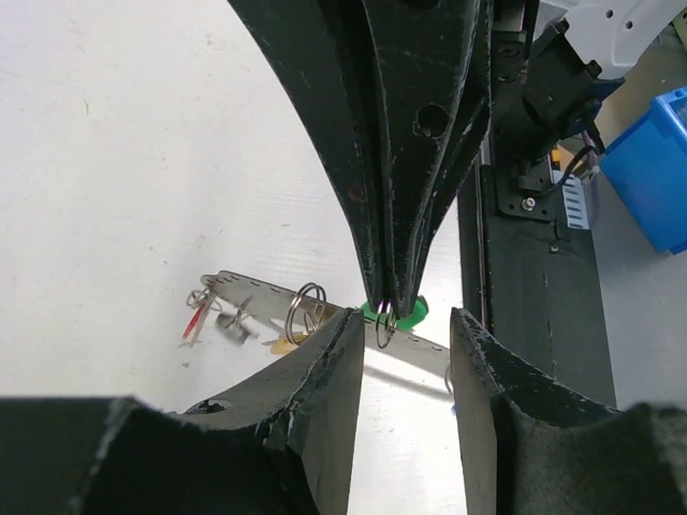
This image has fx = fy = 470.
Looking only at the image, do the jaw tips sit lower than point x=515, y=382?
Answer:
no
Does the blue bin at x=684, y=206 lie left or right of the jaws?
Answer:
right
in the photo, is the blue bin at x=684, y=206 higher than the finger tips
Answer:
yes
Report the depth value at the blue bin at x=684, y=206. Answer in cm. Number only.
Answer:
48.5
